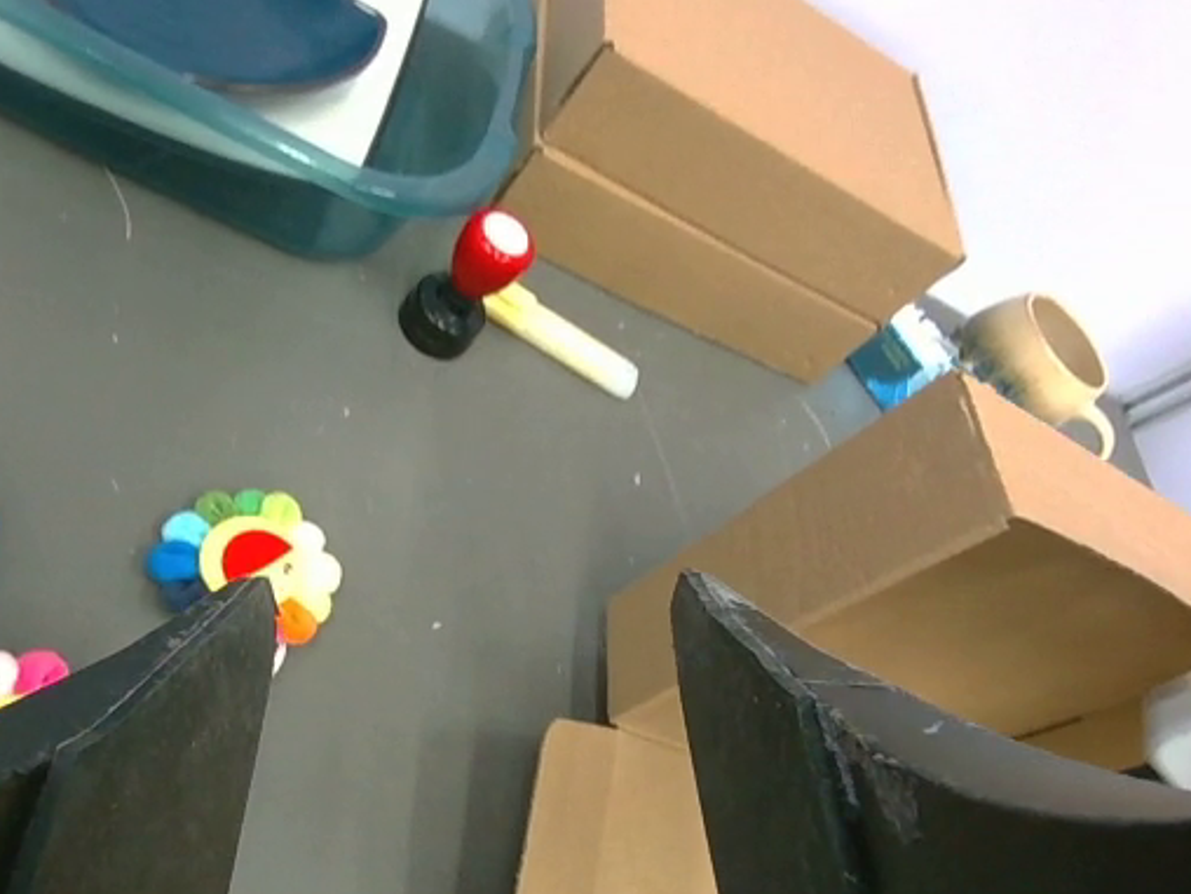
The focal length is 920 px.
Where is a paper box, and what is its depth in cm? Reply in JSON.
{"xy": [730, 167], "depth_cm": 49.3}
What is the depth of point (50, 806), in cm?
7.4
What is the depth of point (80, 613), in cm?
32.9
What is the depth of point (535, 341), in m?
0.501
